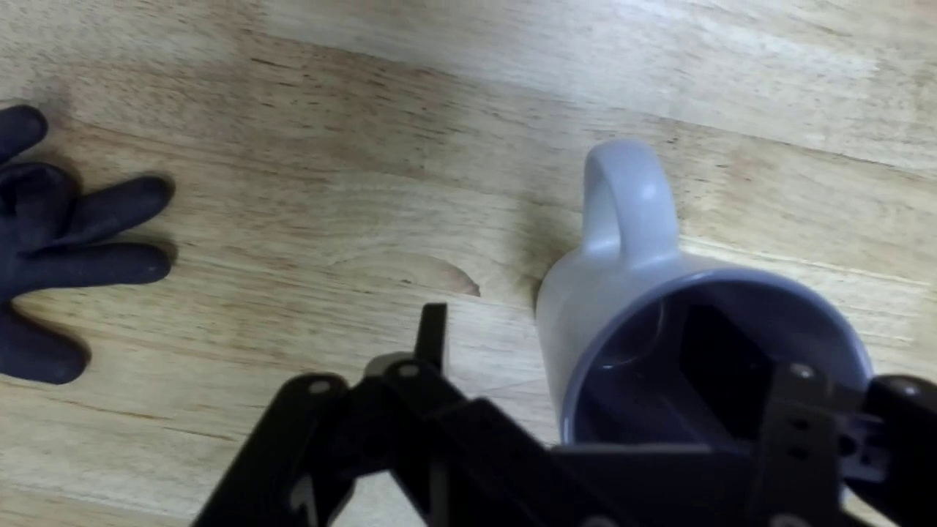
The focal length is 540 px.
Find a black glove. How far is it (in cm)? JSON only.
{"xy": [53, 222], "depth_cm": 24.2}
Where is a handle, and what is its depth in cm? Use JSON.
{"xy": [629, 213], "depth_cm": 15.6}
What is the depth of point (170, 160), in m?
0.258
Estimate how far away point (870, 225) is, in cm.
26.2
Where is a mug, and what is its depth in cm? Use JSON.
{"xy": [623, 288], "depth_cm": 15.5}
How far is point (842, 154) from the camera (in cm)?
25.6
